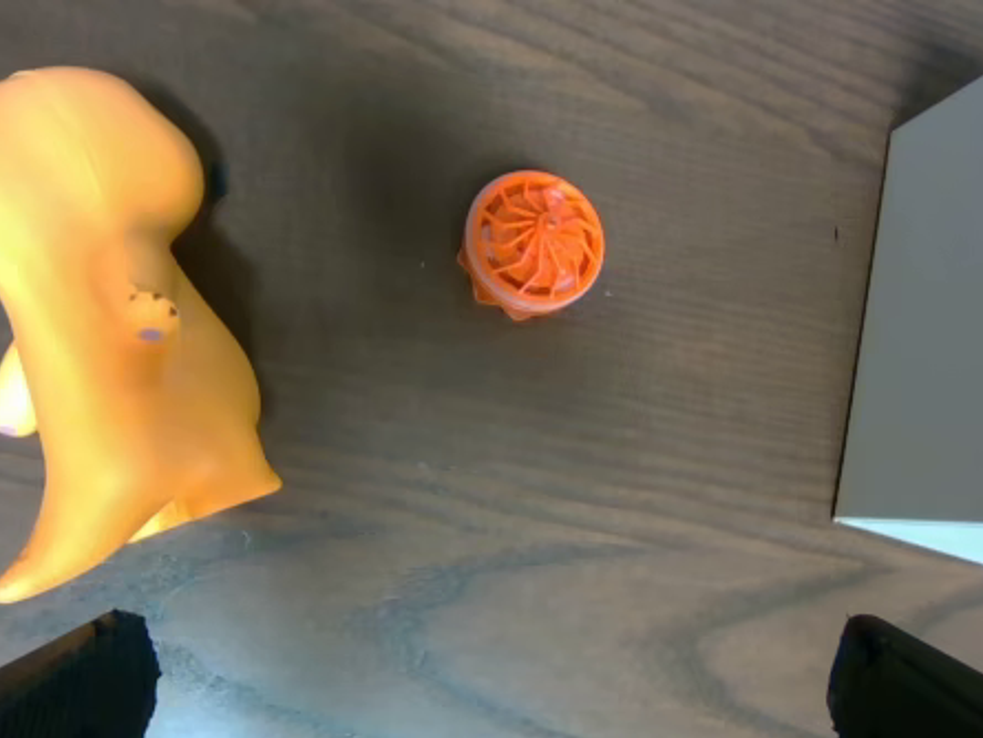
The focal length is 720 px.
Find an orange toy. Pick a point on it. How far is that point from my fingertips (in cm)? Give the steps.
Where the fingertips would meet: at (476, 653), depth ≈ 9.5 cm
Orange toy: at (62, 184), depth ≈ 18.8 cm
Forward = object depth - fingertip depth = 18.8 - 9.5 = 9.3 cm
Right of the fingertips ≈ -11.0 cm
Down from the fingertips ≈ -9.0 cm
Total distance = √(forward² + right² + down²) = √(9.3² + (-11.0)² + (-9.0)²) = 17.0 cm
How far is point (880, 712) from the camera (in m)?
0.083
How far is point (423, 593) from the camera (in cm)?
25.6
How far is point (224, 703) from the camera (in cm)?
23.5
